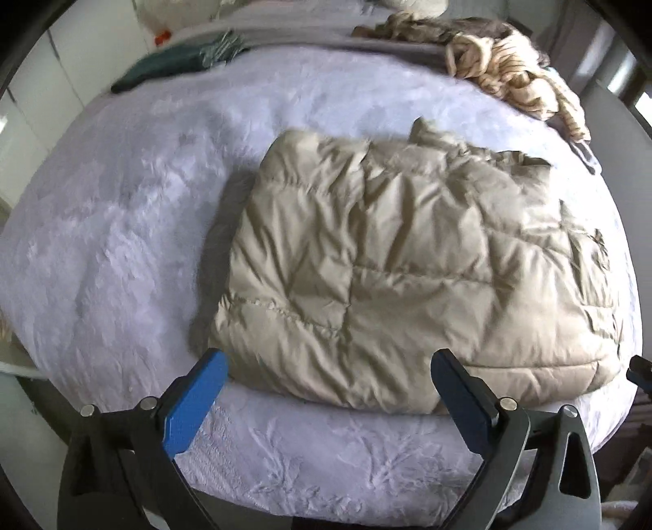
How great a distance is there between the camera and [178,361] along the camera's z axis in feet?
0.64

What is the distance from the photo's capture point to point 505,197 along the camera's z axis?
0.679 ft

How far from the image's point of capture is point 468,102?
0.42 m

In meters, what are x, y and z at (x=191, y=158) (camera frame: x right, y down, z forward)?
(-0.198, -0.171, 0.298)

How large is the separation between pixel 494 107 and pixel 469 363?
67.3 centimetres

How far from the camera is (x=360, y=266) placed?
0.20 m

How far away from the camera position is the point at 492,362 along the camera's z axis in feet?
0.50

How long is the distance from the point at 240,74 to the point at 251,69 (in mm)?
34

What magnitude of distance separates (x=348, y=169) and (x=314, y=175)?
0.108 ft

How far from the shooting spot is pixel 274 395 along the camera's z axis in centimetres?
18.6

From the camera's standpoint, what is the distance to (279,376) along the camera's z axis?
0.17 meters

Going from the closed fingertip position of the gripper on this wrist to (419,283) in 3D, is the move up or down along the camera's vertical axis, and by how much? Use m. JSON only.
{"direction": "up", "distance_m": 0.029}

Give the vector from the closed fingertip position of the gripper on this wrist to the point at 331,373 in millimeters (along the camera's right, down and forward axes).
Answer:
(4, 34, 39)

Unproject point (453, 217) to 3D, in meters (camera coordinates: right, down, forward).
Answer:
(0.111, -0.051, 0.195)

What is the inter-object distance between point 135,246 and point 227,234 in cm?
12.4

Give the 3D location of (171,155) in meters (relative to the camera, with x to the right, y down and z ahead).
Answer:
(-0.239, -0.184, 0.298)

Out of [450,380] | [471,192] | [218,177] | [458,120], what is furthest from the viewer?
[458,120]

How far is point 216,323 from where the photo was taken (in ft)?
0.61

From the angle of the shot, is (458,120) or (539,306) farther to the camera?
(458,120)

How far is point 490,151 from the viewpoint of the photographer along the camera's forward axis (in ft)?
0.96

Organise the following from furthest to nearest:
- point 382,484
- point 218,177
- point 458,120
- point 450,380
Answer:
point 458,120, point 218,177, point 382,484, point 450,380

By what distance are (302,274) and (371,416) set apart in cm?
13.0

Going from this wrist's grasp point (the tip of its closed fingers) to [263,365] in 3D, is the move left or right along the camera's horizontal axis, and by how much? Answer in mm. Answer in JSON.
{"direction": "left", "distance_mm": 45}

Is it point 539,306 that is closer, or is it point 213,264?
point 539,306

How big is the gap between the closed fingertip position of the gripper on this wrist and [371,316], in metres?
0.06

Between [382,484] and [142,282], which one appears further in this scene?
[142,282]

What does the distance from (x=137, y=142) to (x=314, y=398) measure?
1.608ft
